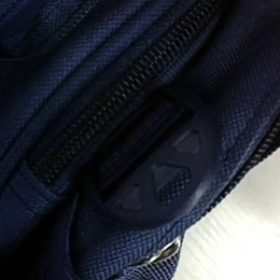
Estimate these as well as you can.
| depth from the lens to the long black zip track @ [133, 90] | 3.5 inches |
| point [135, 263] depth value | 3.4 inches |
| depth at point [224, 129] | 3.4 inches |
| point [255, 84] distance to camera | 3.5 inches |
